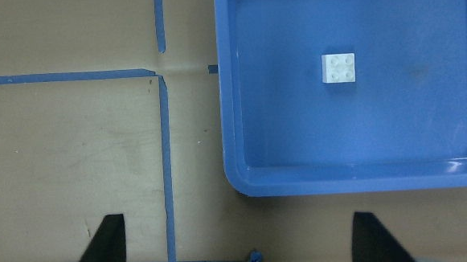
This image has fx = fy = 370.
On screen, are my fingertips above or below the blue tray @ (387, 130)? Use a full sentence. In the picture, the fingertips are below the blue tray @ (387, 130).
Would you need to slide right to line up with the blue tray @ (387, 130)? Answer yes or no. yes
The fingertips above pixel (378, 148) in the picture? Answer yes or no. No.
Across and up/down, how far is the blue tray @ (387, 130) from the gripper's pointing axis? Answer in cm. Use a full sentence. The sideways and vertical offset from the gripper's axis to the blue tray @ (387, 130) is 19.9 cm right and 3.3 cm down.
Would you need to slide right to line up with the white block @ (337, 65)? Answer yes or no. yes
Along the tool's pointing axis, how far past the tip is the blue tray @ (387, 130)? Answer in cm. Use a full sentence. The forward distance from the fingertips along the approach axis to the blue tray @ (387, 130) is 29.3 cm.
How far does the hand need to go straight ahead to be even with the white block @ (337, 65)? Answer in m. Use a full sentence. The approach depth from the fingertips to the white block @ (337, 65) is about 0.294 m.
